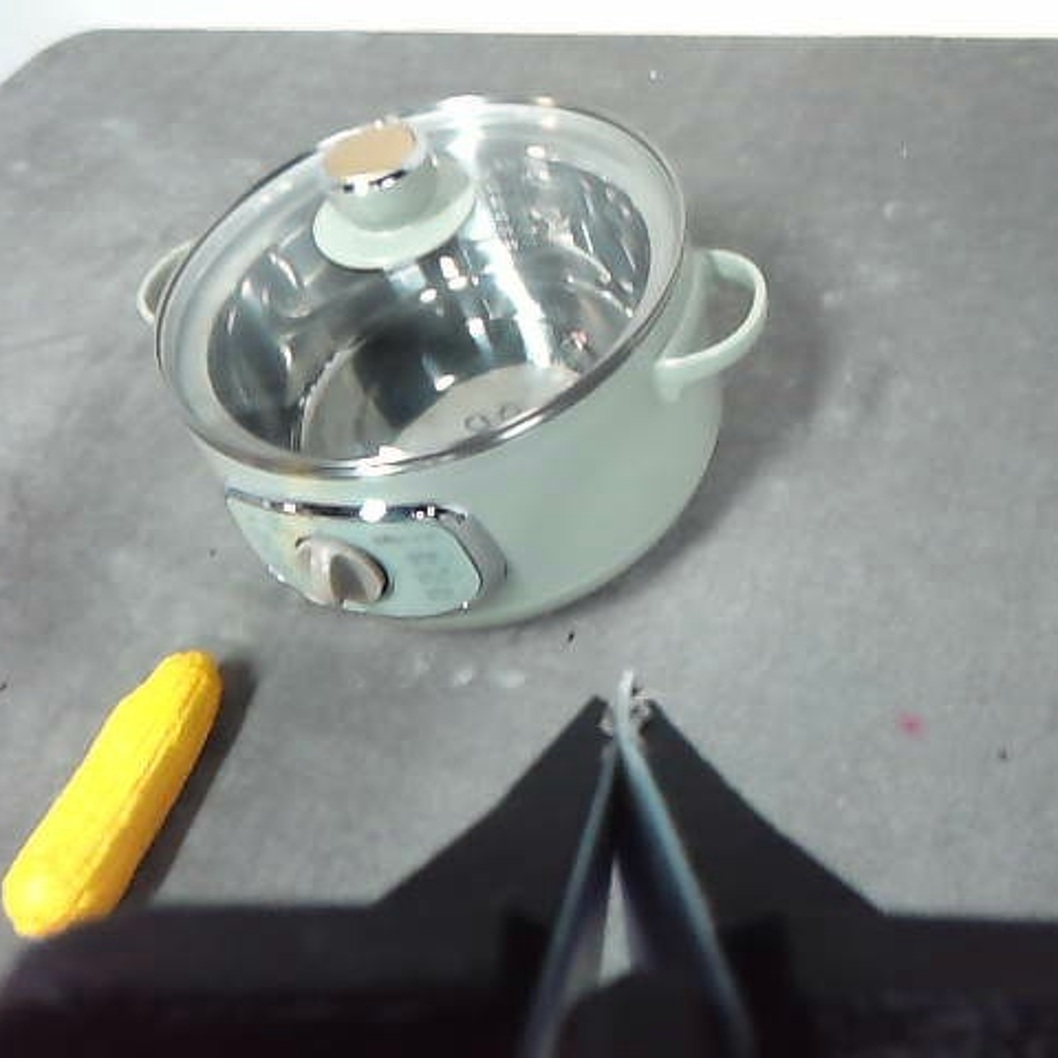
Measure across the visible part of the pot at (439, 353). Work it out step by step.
Actual span ≈ 23.6 cm
Edges: (242, 530), (679, 191)
Span in the image = √((679 - 242)² + (530 - 191)²) = 553 px
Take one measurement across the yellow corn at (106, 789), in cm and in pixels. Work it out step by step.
Actual span ≈ 4.3 cm
Edges: (76, 769), (159, 824)
Span in the image = √((159 - 76)² + (824 - 769)²) = 100 px
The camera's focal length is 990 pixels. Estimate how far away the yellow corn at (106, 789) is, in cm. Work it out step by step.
Distance = focal length · actual span / span in the image = 990 · 4.3 / 100 = 42.6 cm
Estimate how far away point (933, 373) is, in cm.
52.6
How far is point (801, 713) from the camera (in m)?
0.43
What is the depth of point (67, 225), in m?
0.76
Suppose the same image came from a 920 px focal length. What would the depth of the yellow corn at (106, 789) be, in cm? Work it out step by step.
Distance = focal length · actual span / span in the image = 920 · 4.3 / 100 = 39.6 cm
